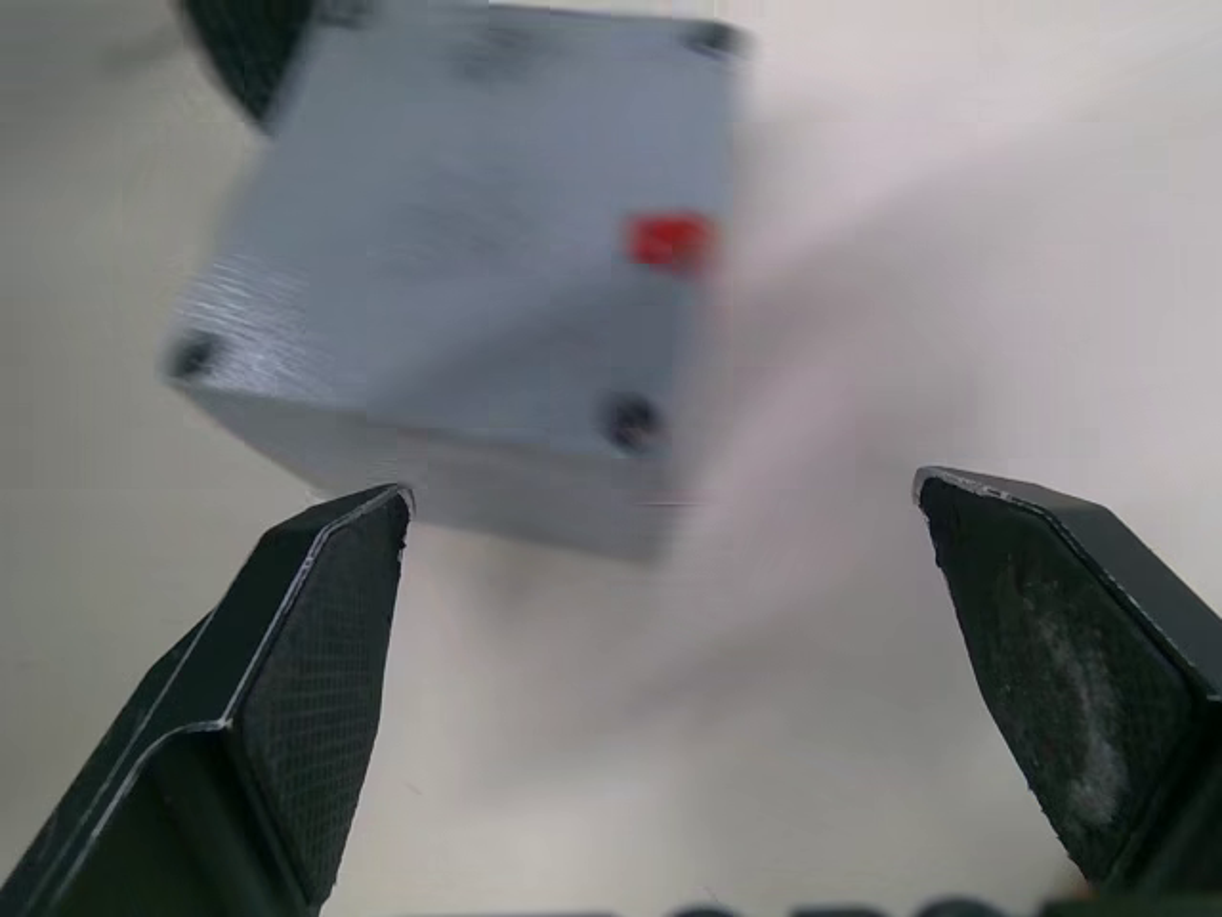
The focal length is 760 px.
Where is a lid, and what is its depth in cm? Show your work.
Location: (478, 232)
Edge pixels: (253, 175), (708, 249)
Span in the image = √((708 − 253)² + (249 − 175)²) = 461 px
True span ≈ 7.2 cm
Distance = focal length × true span ÷ span in the image = 760 × 7.2 ÷ 461 = 11.9 cm
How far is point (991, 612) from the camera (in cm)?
8.5
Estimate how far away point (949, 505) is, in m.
0.095
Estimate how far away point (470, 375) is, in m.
0.104
